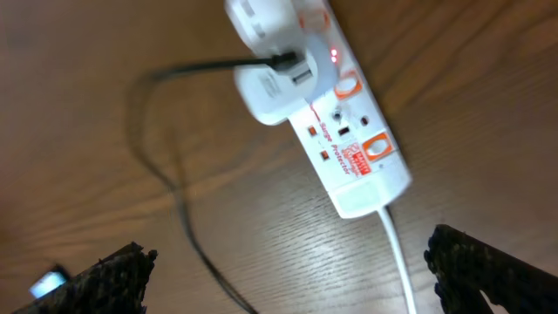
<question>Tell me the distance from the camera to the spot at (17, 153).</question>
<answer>Around 352 mm.</answer>
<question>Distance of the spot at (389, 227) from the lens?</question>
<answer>Estimated at 249 mm.</answer>
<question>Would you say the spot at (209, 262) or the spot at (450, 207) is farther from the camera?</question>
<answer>The spot at (209, 262).</answer>
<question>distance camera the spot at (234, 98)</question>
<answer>265 mm or so.</answer>
